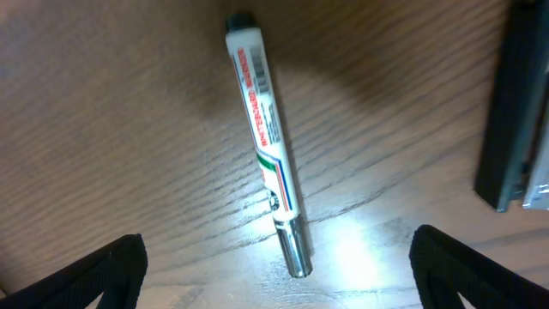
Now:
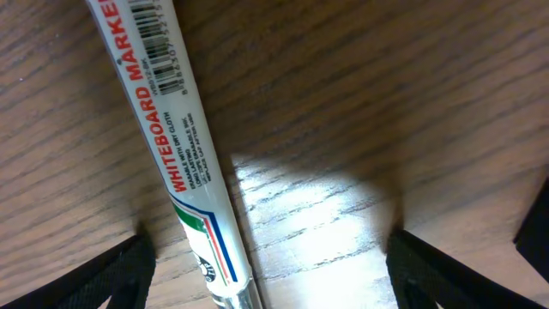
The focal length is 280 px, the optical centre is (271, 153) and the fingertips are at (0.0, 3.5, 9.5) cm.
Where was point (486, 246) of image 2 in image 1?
[456, 194]
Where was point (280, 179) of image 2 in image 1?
[316, 148]
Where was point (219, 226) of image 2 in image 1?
[283, 170]
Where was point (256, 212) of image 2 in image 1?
[303, 170]
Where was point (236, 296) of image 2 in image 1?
[291, 221]
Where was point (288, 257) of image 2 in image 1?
[322, 203]
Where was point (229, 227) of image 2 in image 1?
[288, 173]
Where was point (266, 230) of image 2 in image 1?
[309, 184]
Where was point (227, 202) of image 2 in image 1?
[287, 157]
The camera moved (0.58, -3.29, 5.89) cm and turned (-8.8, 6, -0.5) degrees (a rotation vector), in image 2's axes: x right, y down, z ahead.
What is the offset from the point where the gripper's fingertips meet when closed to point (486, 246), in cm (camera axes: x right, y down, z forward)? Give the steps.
Same point in image 1: (456, 194)
Lens distortion: small
With the camera's turn undone = (456, 194) rotated by (8.8, -6, 0.5) degrees = (415, 151)
Disparity in y = 151 - 246 = -95 px
Pixels from centre = 151 - 153 = -2 px
Depth = (focal length × move down - pixels from centre × move ahead) / disparity = (280 × (-3.29) - (-2) × 5.89) / (-95) = (-921.2 - (-11.78)) / (-95) = -909.42 / (-95) = 9.6 cm
Right of the camera ≈ 7.5 cm
Down from the camera ≈ 3.2 cm
From the fingertips = (right, down, depth) - fingertips = (7.5, 3.2, 9.6) - (0.0, 3.5, 9.5) = (7.5, -0.3, 0.1) cm
Between the fingers? no
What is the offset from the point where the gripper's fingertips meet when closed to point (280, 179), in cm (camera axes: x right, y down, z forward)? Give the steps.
Same point in image 1: (316, 148)
Lens distortion: small
With the camera's turn undone = (316, 148) rotated by (8.8, -6, 0.5) degrees = (287, 105)
Disparity in y = 105 - 179 = -74 px
Pixels from centre = 105 - 153 = -48 px
Depth = (focal length × move down - pixels from centre × move ahead) / disparity = (280 × (-3.29) - (-48) × 5.89) / (-74) = (-921.2 - (-282.72)) / (-74) = -638.48 / (-74) = 8.6 cm
Right of the camera = (x - centre x) × depth / focal length = (280 - 271) × 8.6 / 280 = 0.3 cm
Down from the camera = (y - centre y) × depth / focal length = (179 - 153) × 8.6 / 280 = 0.8 cm
From the fingertips = (right, down, depth) - fingertips = (0.3, 0.8, 8.6) - (0.0, 3.5, 9.5) = (0.3, -2.7, -0.9) cm
Between the fingers? no
